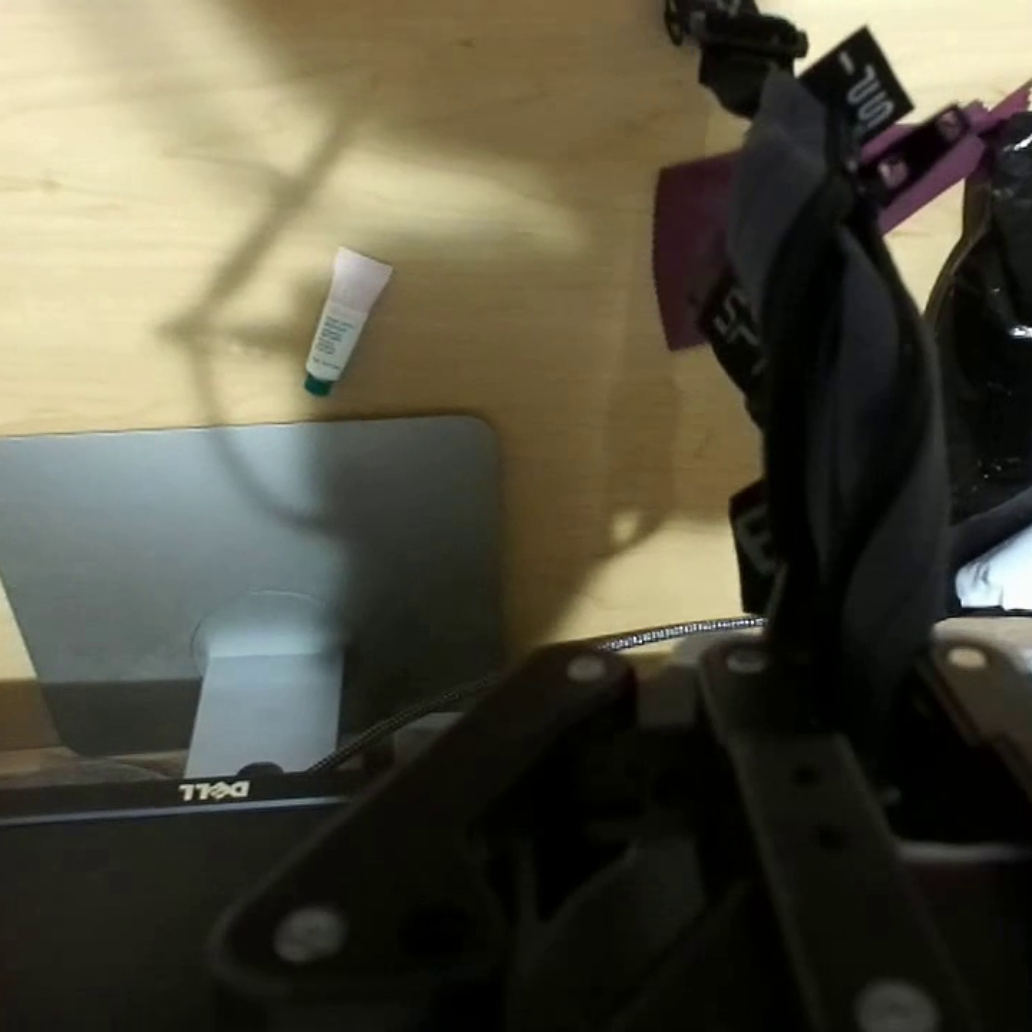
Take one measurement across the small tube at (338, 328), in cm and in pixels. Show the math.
Actual size ≈ 6.7 cm
Edge pixels: (312, 393), (367, 257)
Size in pixels = √((367 − 312)² + (393 − 257)²) = 147 px
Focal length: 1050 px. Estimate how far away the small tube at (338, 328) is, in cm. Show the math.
Distance from the camera = focal length × actual size / size in pixels = 1050 × 6.7 / 147 = 47.9 cm
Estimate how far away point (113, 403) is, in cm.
48.3
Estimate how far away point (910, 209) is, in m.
0.483
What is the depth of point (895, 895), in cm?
8.1
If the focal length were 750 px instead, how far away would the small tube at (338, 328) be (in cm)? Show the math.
Distance from the camera = focal length × actual size / size in pixels = 750 × 6.7 / 147 = 34.2 cm
